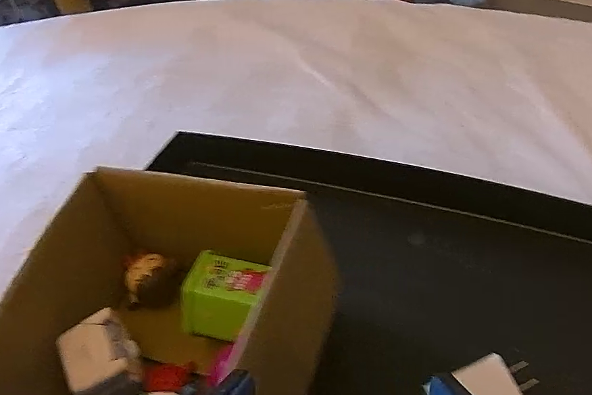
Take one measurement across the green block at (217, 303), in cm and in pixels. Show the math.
True size ≈ 4.6 cm
Edge pixels: (209, 336), (230, 257)
Size in the image = √((230 - 209)² + (336 - 257)²) = 82 px
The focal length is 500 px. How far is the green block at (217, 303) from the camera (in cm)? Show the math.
Distance from the camera = focal length · true size / size in the image = 500 · 4.6 / 82 = 28.0 cm
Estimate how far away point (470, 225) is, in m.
0.340
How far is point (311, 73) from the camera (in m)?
0.477
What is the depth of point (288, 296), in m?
0.230
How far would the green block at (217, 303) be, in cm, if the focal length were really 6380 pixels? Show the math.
Distance from the camera = focal length · true size / size in the image = 6380 · 4.6 / 82 = 357.9 cm
